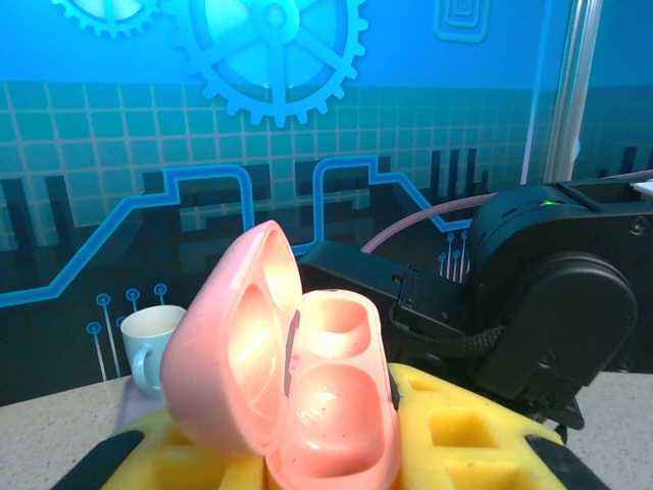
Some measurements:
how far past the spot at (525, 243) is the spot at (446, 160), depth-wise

It's 23.7 inches deeper.

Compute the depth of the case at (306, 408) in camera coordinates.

2.7 inches, roughly.

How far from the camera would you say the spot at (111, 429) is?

The spot at (111, 429) sits about 18.9 inches away.

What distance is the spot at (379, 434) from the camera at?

Around 2.5 inches.

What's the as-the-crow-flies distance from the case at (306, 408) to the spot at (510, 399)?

Estimated: 4.1 inches.

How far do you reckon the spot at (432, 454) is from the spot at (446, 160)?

28.8 inches or so.

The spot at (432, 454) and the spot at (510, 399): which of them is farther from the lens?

I think the spot at (510, 399).

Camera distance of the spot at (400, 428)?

2.5 inches, roughly.

